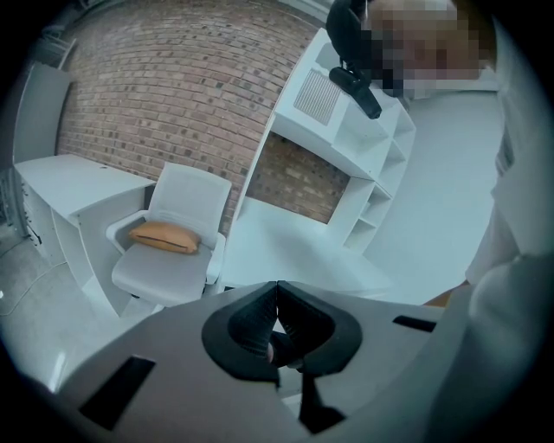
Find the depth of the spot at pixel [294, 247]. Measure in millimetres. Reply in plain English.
Somewhere near 573 mm.
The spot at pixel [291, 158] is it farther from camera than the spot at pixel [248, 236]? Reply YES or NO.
YES
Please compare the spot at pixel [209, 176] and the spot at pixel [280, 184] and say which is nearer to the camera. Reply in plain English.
It's the spot at pixel [209, 176].
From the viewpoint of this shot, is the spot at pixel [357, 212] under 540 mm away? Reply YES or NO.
NO
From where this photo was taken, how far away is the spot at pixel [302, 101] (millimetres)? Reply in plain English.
It's 432 mm away.
